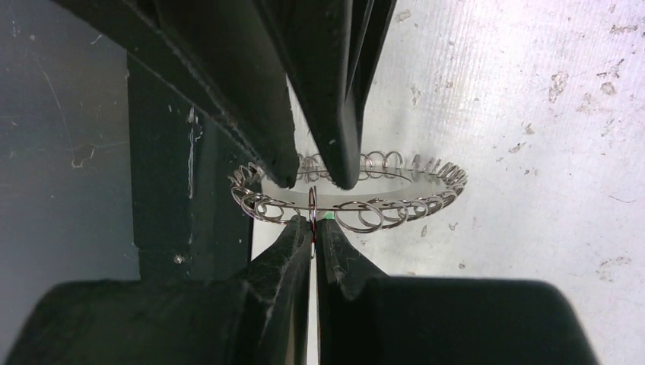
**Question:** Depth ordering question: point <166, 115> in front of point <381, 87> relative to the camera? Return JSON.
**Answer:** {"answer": false}

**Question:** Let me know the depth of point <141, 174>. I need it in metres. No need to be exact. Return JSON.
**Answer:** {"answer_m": 0.34}

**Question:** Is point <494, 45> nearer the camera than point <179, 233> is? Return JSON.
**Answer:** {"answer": true}

